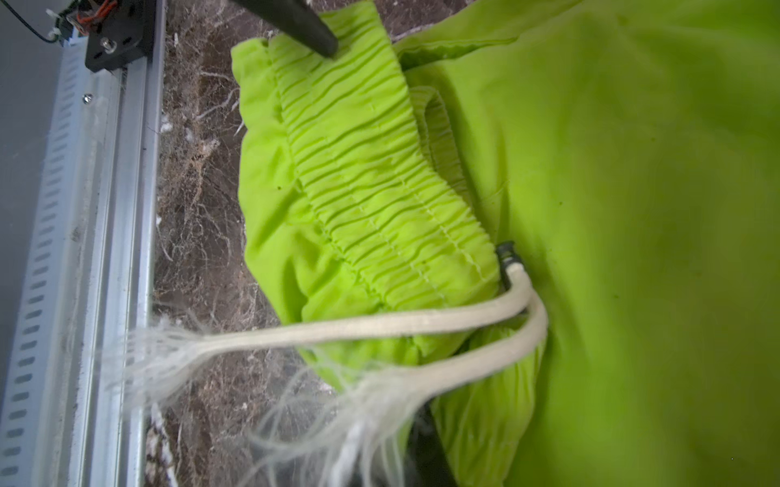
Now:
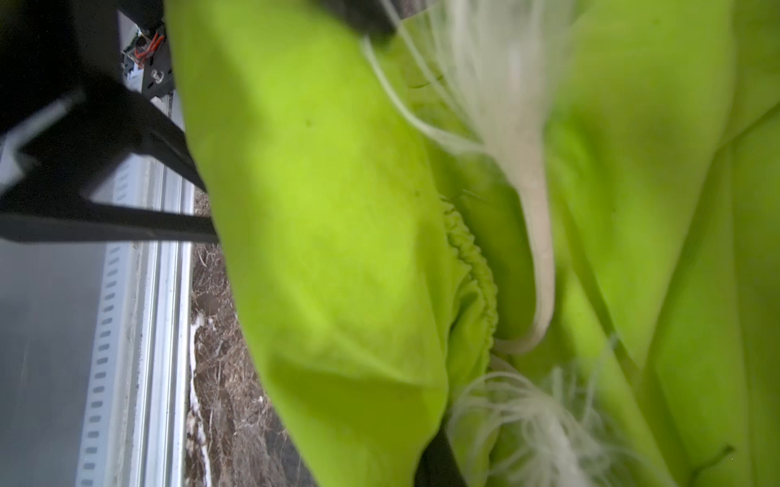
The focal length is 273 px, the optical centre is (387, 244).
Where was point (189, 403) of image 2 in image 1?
[149, 420]
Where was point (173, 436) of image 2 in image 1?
[127, 462]
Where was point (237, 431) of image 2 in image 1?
[214, 445]
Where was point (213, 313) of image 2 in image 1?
[182, 313]
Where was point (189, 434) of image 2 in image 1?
[150, 455]
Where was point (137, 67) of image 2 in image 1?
[77, 33]
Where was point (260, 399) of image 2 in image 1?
[243, 406]
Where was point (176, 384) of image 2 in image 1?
[132, 399]
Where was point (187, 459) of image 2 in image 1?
[147, 485]
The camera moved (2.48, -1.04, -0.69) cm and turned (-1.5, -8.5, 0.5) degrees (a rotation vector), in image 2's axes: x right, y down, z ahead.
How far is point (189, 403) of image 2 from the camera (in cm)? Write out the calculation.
Match in image 1: (149, 420)
Lens distortion: small, but non-square pixels can throw off triangulation
Estimated depth ≈ 20.3 cm
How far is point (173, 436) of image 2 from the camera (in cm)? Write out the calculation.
Match in image 1: (127, 462)
Lens distortion: small, but non-square pixels can throw off triangulation
Estimated depth ≈ 20.3 cm
